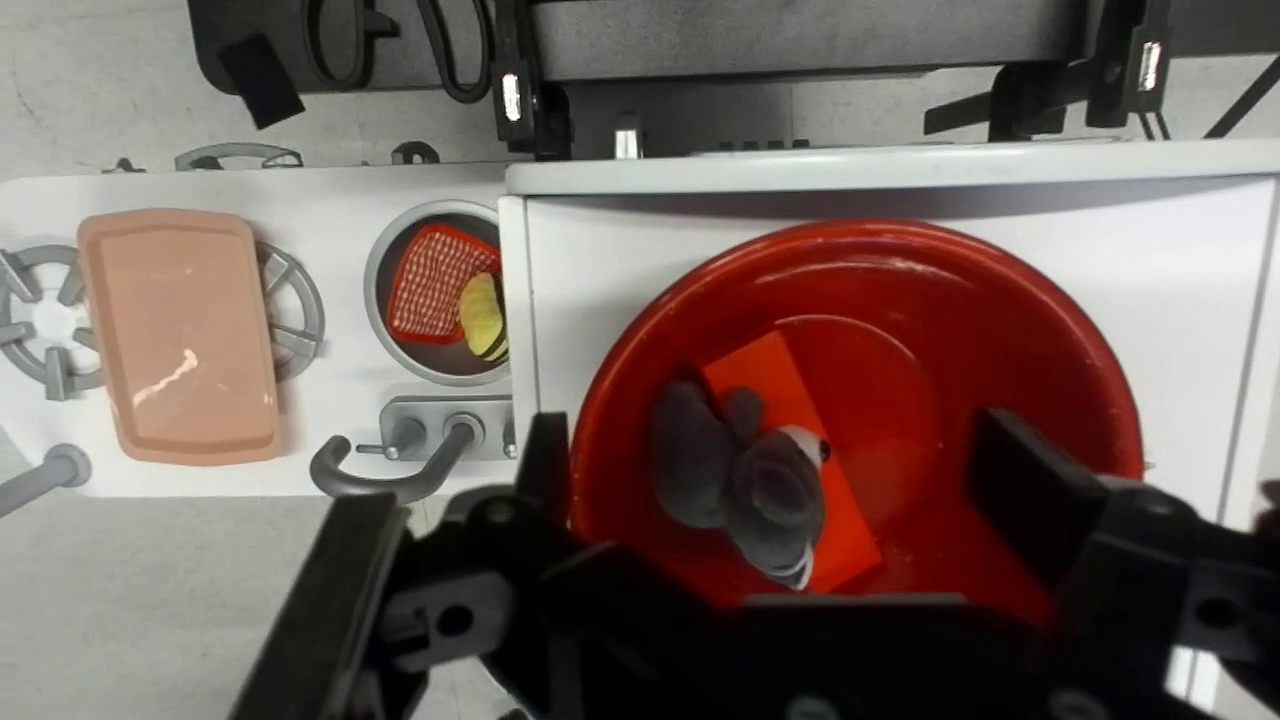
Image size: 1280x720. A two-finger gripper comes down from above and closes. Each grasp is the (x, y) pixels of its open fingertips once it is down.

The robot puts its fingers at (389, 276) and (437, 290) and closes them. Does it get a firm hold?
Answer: Yes

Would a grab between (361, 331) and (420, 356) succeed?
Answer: No

